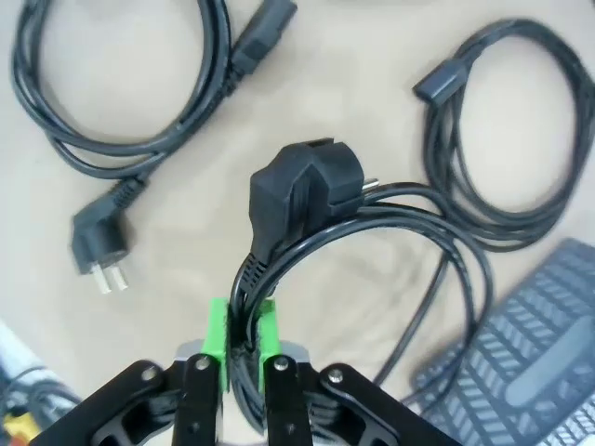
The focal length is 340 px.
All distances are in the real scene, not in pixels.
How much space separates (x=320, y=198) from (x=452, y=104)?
127 mm

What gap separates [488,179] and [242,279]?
0.180 meters

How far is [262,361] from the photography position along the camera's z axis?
0.104 metres

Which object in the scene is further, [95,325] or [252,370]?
[95,325]

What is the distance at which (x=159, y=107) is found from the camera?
0.572ft

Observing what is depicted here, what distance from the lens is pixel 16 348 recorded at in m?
0.218

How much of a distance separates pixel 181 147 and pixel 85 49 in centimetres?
9.3

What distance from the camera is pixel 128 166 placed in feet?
0.560

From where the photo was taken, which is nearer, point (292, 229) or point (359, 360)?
point (292, 229)

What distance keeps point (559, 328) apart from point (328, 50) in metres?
0.237

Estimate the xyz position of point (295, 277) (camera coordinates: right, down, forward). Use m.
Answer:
(-0.002, 0.029, 0.217)

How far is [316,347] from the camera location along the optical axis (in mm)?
237

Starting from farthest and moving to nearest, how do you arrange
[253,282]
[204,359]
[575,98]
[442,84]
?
[575,98]
[442,84]
[253,282]
[204,359]

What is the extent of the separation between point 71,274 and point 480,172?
0.293 m

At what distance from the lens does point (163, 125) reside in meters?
0.178

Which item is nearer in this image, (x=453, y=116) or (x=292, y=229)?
(x=292, y=229)

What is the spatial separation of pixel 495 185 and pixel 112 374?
0.330 meters

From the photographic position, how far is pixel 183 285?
0.694 ft

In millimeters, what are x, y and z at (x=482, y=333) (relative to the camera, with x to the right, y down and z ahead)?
(146, 80, 232)

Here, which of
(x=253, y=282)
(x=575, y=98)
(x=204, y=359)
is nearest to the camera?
(x=204, y=359)

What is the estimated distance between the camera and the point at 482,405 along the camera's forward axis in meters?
0.183

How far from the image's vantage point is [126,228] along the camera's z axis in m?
0.195

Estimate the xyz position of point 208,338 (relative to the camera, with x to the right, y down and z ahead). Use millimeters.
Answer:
(-31, 38, 112)
